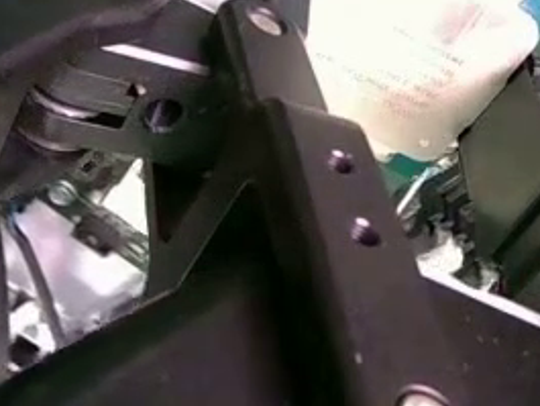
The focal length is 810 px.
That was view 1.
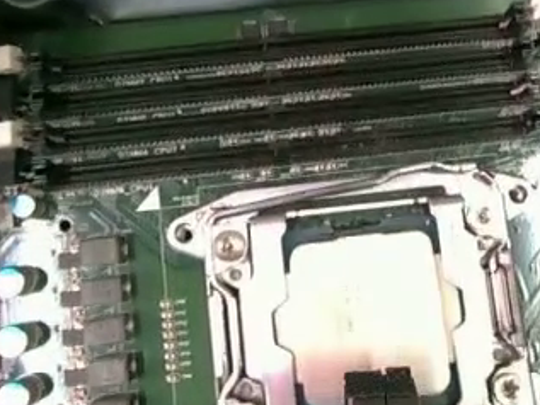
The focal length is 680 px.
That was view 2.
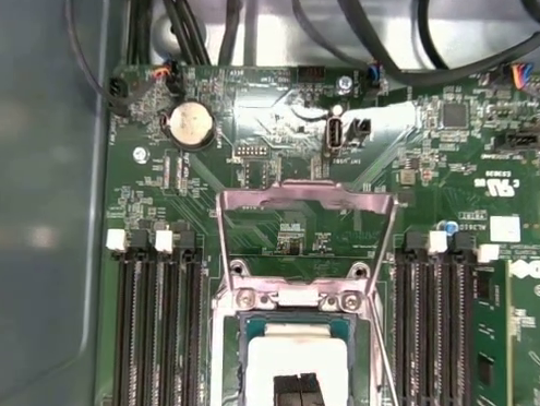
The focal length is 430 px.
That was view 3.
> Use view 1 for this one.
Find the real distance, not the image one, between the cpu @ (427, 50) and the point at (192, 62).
About 54 mm.
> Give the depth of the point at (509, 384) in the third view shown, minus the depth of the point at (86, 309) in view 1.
-139 mm.
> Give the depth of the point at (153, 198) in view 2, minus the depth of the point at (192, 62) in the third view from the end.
89 mm.
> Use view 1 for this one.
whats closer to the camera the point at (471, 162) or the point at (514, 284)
The point at (514, 284).
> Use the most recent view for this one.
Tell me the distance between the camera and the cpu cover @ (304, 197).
About 199 mm.
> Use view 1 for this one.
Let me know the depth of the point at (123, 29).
About 100 mm.
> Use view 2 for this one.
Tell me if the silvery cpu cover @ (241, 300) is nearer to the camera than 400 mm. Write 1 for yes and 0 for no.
1
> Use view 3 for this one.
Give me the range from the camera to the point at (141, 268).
About 192 mm.
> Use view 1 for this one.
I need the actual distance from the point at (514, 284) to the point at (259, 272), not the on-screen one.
About 57 mm.
